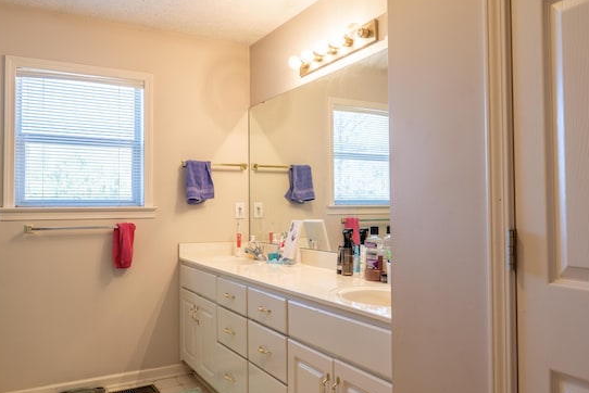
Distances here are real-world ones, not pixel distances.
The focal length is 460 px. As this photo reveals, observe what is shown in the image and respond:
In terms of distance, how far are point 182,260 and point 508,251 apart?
256 centimetres

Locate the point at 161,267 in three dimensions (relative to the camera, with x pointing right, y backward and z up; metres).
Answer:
(-0.92, -3.19, -0.49)

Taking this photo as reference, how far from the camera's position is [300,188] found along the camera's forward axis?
293 centimetres

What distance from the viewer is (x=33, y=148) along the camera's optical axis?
9.43 ft

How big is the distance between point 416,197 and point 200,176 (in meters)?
2.27

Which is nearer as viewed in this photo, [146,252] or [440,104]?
[440,104]

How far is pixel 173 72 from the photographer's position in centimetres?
325

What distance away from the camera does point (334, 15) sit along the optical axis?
2628mm

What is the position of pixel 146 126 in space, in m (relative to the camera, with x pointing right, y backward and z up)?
(-1.01, -3.15, 0.48)

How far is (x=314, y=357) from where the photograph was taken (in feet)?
5.85

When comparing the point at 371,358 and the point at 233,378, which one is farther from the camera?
the point at 233,378

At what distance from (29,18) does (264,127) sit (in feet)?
5.29

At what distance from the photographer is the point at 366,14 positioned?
236 centimetres

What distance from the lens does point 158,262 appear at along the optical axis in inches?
125

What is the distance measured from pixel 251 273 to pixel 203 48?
1.80 m

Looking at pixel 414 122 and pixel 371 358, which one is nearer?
pixel 414 122

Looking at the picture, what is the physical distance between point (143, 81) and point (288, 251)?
154 centimetres

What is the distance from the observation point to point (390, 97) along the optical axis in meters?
1.33

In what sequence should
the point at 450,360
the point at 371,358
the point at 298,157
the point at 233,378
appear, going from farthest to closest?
the point at 298,157 > the point at 233,378 > the point at 371,358 > the point at 450,360

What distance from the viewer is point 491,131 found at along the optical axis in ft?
3.37

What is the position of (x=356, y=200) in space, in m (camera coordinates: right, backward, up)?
(0.34, -2.45, -0.02)

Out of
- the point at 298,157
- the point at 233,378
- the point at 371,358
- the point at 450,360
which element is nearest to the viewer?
the point at 450,360

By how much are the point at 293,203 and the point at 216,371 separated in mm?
1112
